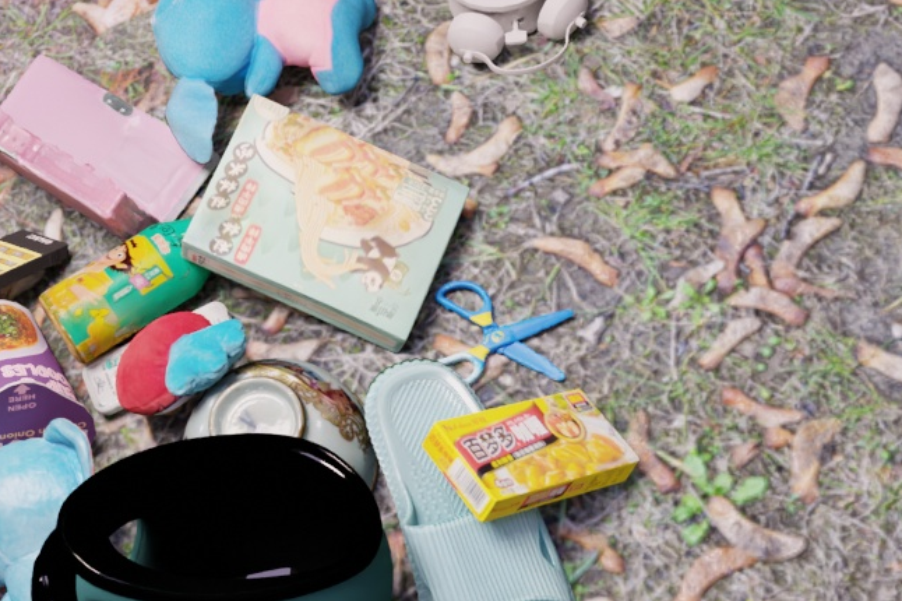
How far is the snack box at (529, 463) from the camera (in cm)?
91.5
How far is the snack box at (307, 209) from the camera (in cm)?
102.9
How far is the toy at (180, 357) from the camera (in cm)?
99.1
